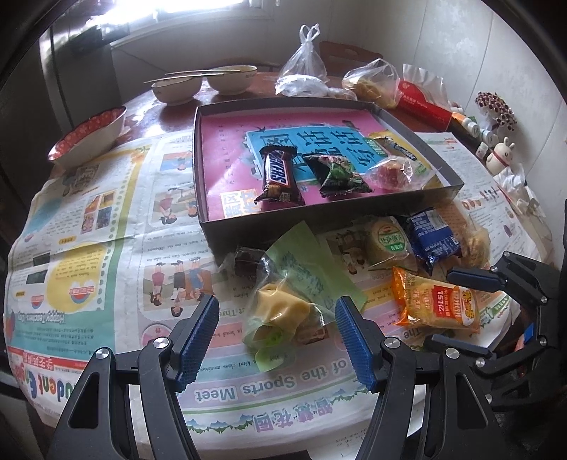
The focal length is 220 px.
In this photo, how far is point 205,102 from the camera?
1.204 ft

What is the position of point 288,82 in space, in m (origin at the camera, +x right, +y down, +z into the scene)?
(0.019, -0.310, 0.343)

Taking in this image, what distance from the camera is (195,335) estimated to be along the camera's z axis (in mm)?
81

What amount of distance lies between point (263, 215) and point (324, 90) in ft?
1.13

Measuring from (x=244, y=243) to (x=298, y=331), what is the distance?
2.78 inches

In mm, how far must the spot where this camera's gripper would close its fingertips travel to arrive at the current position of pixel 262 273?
19

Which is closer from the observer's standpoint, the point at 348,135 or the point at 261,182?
the point at 261,182

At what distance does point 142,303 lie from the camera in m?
0.14

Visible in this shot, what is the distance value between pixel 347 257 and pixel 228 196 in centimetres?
11.5

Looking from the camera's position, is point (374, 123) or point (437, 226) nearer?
point (437, 226)

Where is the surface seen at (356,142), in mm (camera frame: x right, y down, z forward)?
(105, -137, 265)

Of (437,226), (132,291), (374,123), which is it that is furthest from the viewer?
(374,123)

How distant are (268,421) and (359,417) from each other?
2.30 inches

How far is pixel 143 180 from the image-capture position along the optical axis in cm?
20.9

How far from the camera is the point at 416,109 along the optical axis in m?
0.41

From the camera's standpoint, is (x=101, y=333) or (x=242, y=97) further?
(x=242, y=97)

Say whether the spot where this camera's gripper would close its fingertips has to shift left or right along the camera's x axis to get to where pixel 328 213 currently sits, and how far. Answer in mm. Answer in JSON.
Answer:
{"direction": "right", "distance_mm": 37}

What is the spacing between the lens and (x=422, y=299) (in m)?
0.13

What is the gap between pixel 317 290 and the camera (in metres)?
0.14

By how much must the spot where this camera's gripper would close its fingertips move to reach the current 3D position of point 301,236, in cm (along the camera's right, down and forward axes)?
(1.6, -3.9, 2.4)

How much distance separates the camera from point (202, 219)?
0.14 m

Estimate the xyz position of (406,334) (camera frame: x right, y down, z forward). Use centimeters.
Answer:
(9.7, 7.0, 13.5)

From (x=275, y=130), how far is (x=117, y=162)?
22.9 centimetres

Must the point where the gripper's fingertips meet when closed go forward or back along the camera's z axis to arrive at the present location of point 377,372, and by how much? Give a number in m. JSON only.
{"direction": "back", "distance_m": 0.068}

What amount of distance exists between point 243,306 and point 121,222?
149 millimetres

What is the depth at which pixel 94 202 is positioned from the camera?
18.5 cm

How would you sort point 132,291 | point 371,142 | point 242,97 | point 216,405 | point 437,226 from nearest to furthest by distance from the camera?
1. point 216,405
2. point 132,291
3. point 437,226
4. point 371,142
5. point 242,97
